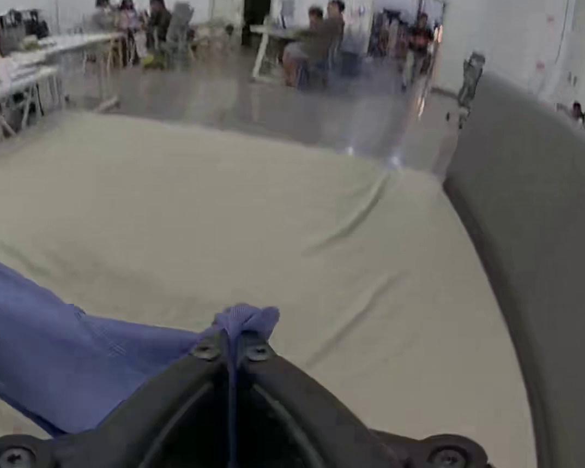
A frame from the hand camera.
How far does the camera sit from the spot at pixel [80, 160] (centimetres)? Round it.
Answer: Roughly 93 centimetres.
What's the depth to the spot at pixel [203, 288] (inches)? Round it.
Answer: Close to 26 inches.
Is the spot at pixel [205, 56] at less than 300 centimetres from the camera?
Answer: Nope.
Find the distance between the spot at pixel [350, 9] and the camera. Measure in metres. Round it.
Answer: 5.30 metres.
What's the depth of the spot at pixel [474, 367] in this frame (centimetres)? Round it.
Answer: Maybe 60 centimetres.
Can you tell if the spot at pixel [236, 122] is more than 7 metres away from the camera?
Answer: Nope.
